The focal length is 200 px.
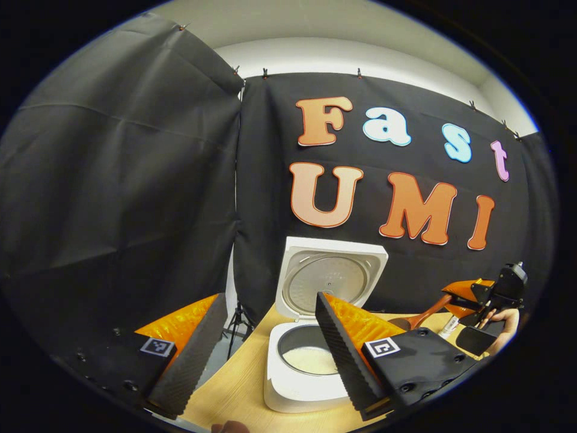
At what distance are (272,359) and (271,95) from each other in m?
1.13

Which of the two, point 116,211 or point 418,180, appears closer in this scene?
point 116,211

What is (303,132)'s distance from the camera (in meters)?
0.78

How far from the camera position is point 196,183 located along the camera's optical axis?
2.053 ft

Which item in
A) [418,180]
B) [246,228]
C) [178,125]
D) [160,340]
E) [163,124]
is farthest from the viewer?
[246,228]

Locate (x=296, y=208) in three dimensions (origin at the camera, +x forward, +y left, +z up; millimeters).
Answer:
(840, -36, 37)

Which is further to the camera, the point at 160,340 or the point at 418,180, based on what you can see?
the point at 418,180

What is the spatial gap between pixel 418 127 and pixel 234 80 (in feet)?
2.89

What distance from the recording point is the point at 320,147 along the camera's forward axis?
772 mm

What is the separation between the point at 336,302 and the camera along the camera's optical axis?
12.9cm

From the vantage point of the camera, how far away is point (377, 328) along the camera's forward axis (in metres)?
0.09

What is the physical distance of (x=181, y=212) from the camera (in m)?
0.57

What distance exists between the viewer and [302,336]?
1.398 feet

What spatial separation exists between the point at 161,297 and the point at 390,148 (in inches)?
42.99

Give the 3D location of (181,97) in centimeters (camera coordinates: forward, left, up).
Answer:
(44.6, 34.2, 45.4)

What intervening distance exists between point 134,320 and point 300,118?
1.10 metres

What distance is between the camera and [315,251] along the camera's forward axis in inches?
14.37
